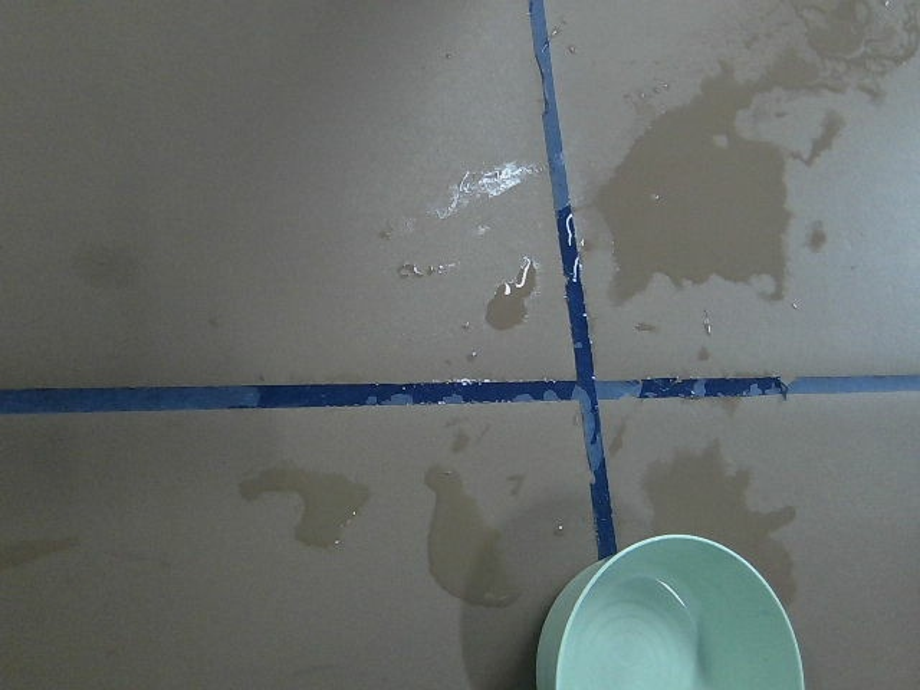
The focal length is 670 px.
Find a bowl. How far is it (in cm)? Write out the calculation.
Position in the image: (672, 614)
Edge pixels: (549, 612), (785, 612)
Apparent size = 785 - 549 = 236 px
Actual size ≈ 10.6 cm
Depth = focal length · actual size / apparent size = 670 · 10.6 / 236 = 30.1 cm
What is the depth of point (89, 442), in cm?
26.5
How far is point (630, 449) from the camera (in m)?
0.339
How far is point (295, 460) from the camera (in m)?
0.287
